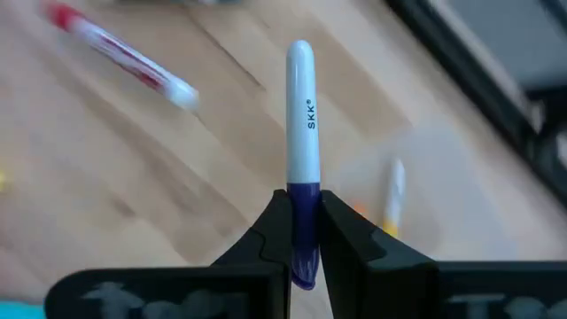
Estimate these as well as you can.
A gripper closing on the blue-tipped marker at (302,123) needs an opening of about 0.011 metres.
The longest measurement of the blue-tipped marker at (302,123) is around 0.087 metres.
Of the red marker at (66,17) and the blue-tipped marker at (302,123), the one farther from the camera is the red marker.
